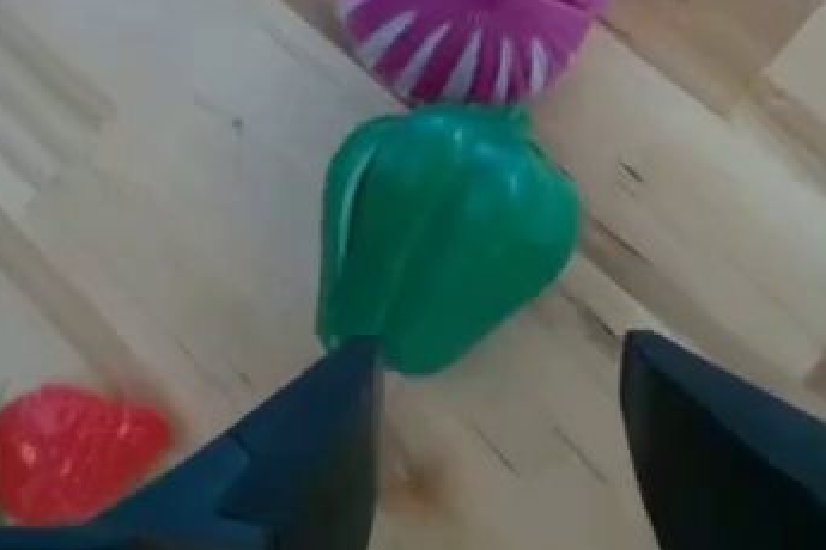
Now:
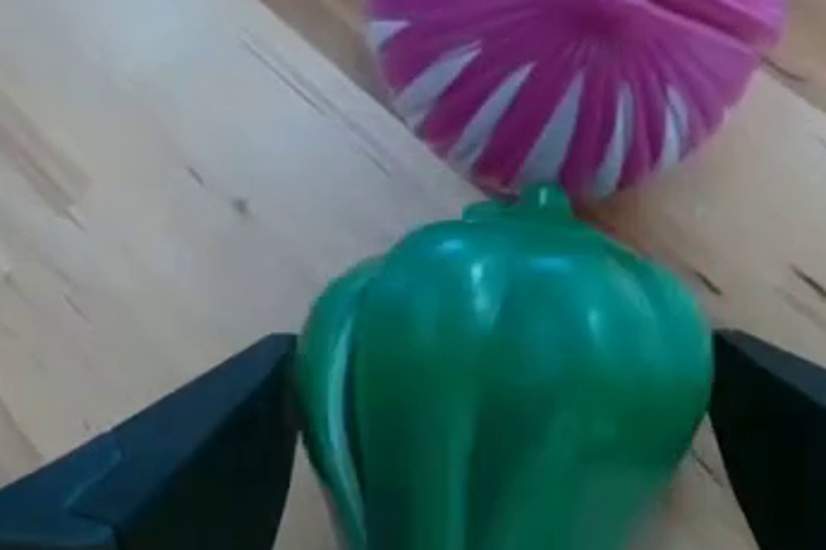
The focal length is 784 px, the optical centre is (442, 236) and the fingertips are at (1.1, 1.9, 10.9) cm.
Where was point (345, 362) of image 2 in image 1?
[355, 189]
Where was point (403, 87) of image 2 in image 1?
[364, 40]
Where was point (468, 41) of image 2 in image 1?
[406, 10]
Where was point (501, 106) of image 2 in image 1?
[428, 52]
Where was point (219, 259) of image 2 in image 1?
[222, 162]
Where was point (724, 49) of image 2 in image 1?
[568, 15]
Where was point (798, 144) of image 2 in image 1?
[622, 76]
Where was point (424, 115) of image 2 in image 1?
[378, 59]
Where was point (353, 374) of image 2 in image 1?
[359, 197]
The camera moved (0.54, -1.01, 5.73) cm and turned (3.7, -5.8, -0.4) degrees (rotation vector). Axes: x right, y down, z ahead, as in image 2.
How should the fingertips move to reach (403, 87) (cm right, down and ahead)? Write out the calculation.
In image 1: (364, 40)
Lens distortion: small
Corrected for the turn = (364, 40) rotated by (-3.7, 5.8, 0.4) degrees = (445, 94)
Disparity in x = 445 - 403 = 42 px
Pixels from centre = 445 - 442 = 3 px
Depth = (focal length · move right - pixels from centre · move ahead) / disparity = (784 · 0.54 - 3 · 5.73) / 42 = (423.36 - 17.19) / 42 = 406.17 / 42 = 9.7 cm
Right of the camera = (x - centre x) · depth / focal length = (403 - 442) · 9.7 / 784 = -0.5 cm
Down from the camera = (y - centre y) · depth / focal length = (87 - 236) · 9.7 / 784 = -1.8 cm
From the fingertips = (right, down, depth) - fingertips = (-0.5, -1.8, 9.7) - (1.1, 1.9, 10.9) = (-1.6, -3.7, -1.2) cm
Would closing now pinch that exact spot? no
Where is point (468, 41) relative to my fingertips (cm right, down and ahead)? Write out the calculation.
In image 1: (406, 10)
Lens distortion: small
Corrected for the turn = (406, 10) rotated by (-3.7, 5.8, 0.4) degrees = (487, 64)
Disparity in y = 64 - 41 = 23 px
Pixels from centre = 64 - 236 = -172 px
Depth = (focal length · move down - pixels from centre · move ahead) / disparity = (784 · (-1.01) - (-172) · 5.73) / 23 = (-791.84 - (-985.56)) / 23 = 193.72 / 23 = 8.4 cm
Right of the camera = (x - centre x) · depth / focal length = (468 - 442) · 8.4 / 784 = 0.3 cm
Down from the camera = (y - centre y) · depth / focal length = (41 - 236) · 8.4 / 784 = -2.1 cm
From the fingertips = (right, down, depth) - fingertips = (0.3, -2.1, 8.4) - (1.1, 1.9, 10.9) = (-0.8, -4.0, -2.5) cm
Would closing now pinch that exact spot? no
